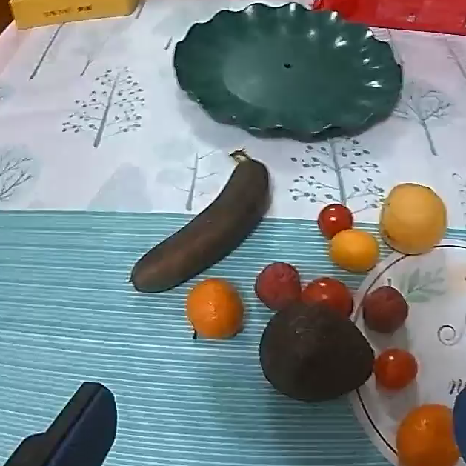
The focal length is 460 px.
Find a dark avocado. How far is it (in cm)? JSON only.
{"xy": [316, 357], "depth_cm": 25.2}
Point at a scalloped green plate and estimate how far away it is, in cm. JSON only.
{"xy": [291, 70], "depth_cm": 45.1}
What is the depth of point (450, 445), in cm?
24.3
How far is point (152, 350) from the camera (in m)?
0.295
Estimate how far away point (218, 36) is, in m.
0.464
